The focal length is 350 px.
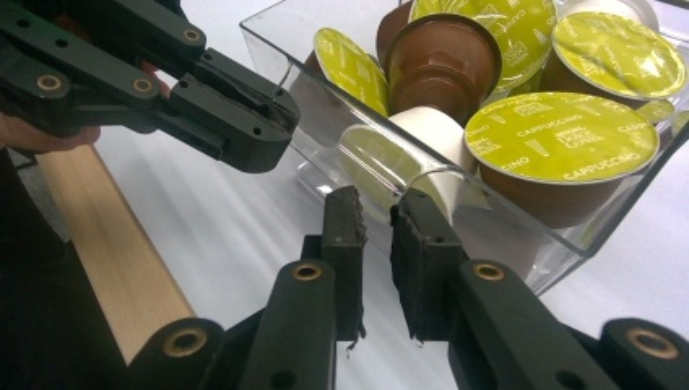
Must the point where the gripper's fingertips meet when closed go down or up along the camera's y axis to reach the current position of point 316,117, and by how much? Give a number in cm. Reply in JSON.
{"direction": "up", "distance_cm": 3.5}

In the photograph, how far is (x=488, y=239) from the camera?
0.093 metres

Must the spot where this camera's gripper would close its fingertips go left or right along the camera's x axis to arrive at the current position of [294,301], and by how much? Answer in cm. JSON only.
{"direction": "left", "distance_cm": 1.7}

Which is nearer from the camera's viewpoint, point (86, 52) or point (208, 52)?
point (86, 52)

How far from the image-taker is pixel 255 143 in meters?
0.114

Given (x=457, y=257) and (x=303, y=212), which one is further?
(x=303, y=212)

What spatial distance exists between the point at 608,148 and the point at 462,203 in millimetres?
38

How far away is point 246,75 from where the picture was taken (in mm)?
121

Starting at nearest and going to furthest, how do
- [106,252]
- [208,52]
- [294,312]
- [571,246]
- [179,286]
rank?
1. [294,312]
2. [571,246]
3. [208,52]
4. [179,286]
5. [106,252]

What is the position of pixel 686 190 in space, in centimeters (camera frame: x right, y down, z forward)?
(19.1, -0.2, 19.6)

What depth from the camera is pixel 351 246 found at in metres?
0.070

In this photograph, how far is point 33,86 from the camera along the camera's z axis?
0.297ft

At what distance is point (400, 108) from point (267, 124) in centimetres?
5.0

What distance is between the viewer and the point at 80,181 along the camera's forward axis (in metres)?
0.258

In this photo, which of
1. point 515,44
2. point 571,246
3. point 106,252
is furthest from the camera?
point 106,252

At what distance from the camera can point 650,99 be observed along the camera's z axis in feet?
0.417

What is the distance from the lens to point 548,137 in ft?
0.307

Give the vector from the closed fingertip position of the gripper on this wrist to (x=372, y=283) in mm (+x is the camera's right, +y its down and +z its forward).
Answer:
(6, 39, 69)

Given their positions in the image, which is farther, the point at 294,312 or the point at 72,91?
the point at 72,91

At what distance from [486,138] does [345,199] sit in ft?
0.144

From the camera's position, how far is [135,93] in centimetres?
10.3

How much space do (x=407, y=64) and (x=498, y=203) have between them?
73 mm

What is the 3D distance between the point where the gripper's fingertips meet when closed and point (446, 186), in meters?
0.028

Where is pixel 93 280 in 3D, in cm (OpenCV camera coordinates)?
(-15.2, 5.2, 21.2)

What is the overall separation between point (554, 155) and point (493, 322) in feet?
0.179

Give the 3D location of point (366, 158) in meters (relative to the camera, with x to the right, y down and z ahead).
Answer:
(0.007, -0.011, 0.110)

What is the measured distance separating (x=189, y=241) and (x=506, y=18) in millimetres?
202
